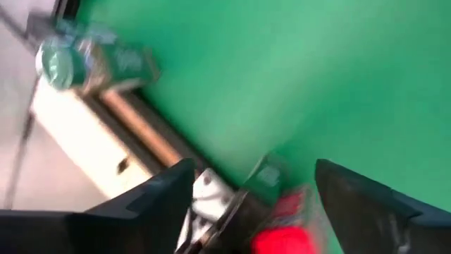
1. lateral/vertical alignment correction for the green-lidded jar near <60, 63>
Roughly is fine.
left: 6 in, then up: 2 in
2. If the hand keeps moving straight where it points, how far until the fingertips are level with the red box near <282, 233>? Roughly is fine.
roughly 2 in
3. Question for the scene: gripper goes 2.4 in ahead in its facing direction — is the green-lidded jar near <60, 63> still beyond it? Reply YES or NO.
YES
4. Looking at the gripper, is the red box near <282, 233> off to its left or its right?
right
5. How much should the hand move up or down, in its own frame, to line up with the red box near <282, 233>? Roughly is fine.
down: 3 in
